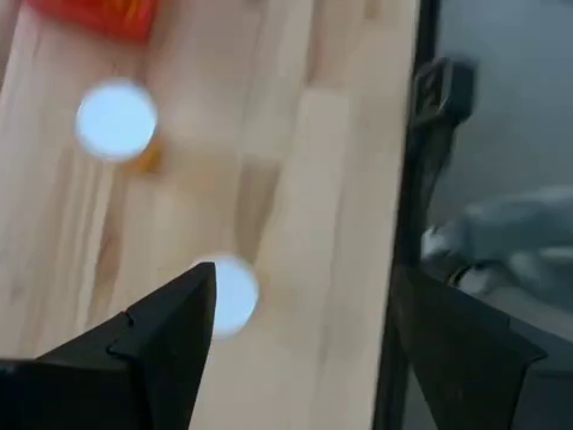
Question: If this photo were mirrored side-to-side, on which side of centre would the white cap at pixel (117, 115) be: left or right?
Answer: Right.

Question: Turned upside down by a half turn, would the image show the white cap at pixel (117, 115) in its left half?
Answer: No.

